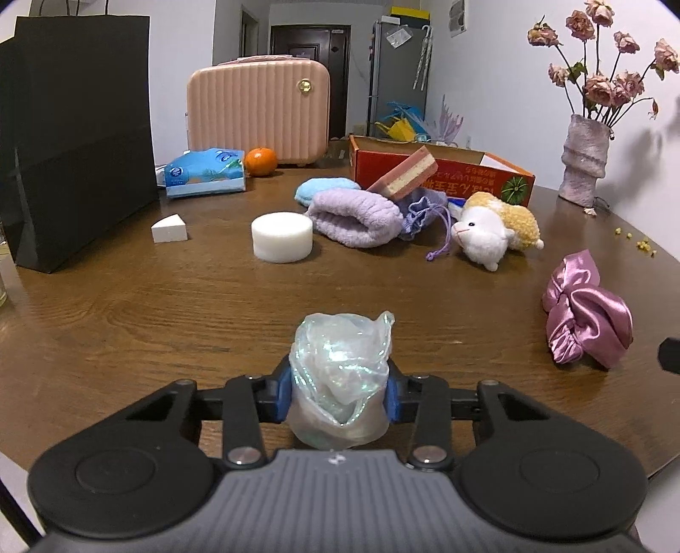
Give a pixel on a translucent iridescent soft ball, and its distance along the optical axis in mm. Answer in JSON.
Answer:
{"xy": [340, 383], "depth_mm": 117}

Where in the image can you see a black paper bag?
(77, 141)

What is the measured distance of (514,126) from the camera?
1.27 metres

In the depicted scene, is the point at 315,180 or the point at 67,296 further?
the point at 315,180

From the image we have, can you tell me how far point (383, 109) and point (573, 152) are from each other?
256.7cm

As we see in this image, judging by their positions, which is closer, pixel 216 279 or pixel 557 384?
pixel 557 384

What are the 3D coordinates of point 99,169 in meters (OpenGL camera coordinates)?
(-0.321, 0.154, -0.317)

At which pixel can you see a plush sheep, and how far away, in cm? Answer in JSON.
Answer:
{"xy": [493, 232], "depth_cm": 29.0}

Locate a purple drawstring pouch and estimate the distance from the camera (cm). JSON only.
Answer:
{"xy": [421, 211], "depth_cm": 32.3}

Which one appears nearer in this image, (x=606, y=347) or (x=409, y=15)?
(x=606, y=347)

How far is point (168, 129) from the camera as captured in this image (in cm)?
238.4

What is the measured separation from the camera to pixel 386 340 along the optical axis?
0.13 metres

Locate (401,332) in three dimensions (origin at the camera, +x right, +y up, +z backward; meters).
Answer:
(0.045, -0.034, -0.223)

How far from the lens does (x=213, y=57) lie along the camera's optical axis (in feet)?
6.80

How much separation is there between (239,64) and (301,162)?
25.6 centimetres

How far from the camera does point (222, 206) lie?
428 mm

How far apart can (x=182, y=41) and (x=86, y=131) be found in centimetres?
276.2

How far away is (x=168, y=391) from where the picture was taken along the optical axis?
0.272ft

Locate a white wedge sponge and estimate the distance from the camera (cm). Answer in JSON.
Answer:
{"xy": [169, 228], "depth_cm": 32.2}

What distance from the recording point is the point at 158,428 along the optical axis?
0.202 feet

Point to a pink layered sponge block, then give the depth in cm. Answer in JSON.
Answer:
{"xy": [404, 172], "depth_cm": 32.8}

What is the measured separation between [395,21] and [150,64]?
2.34 meters

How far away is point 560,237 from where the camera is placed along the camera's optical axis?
0.42m
